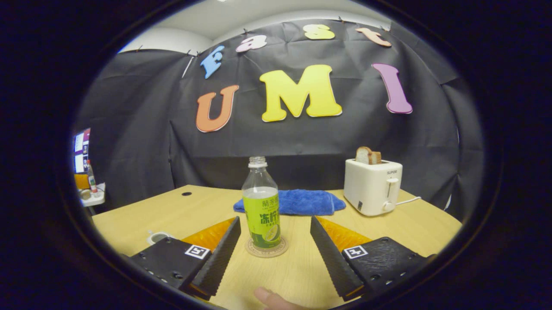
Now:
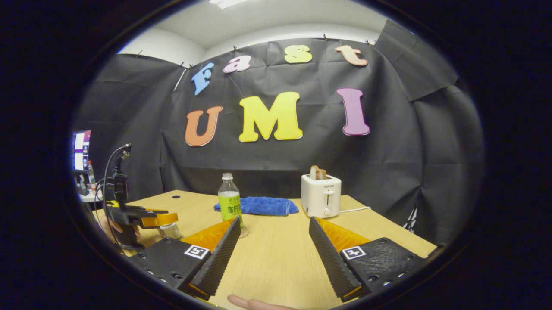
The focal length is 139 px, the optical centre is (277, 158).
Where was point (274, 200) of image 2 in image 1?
[311, 193]
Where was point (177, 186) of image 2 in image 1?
[190, 181]
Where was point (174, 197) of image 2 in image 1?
[185, 194]
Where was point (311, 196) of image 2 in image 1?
[368, 185]
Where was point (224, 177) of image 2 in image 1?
[252, 164]
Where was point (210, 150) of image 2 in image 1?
[226, 134]
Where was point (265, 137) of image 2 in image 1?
[296, 114]
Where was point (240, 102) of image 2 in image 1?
[261, 78]
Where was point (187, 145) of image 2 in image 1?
[199, 131]
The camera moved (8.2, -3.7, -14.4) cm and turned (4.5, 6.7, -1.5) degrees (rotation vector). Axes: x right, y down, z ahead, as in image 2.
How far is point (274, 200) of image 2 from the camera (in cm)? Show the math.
Match in image 1: (311, 193)
Lens distortion: too large to triangulate
Estimated depth ≈ 63.0 cm
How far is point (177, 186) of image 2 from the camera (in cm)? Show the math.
Match in image 1: (190, 181)
Lens distortion: too large to triangulate
Estimated depth ≈ 88.0 cm
